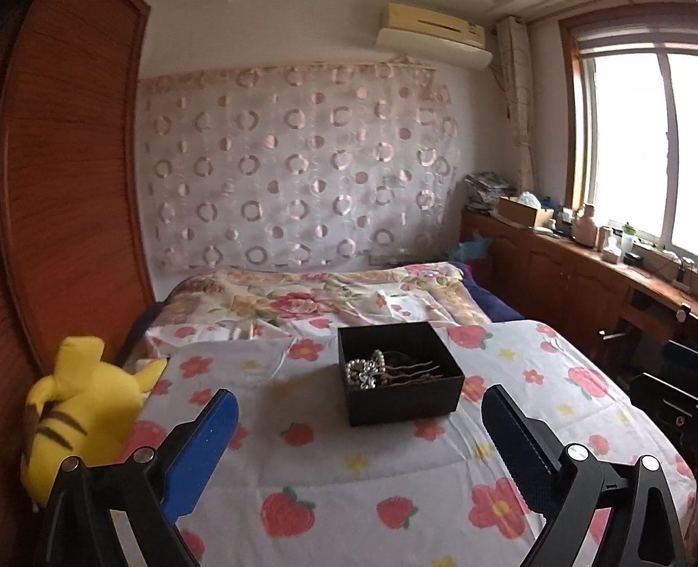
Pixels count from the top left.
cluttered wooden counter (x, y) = column 608, row 274
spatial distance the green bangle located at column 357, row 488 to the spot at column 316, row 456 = Not found
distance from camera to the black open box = 37 centimeters
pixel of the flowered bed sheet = column 340, row 467
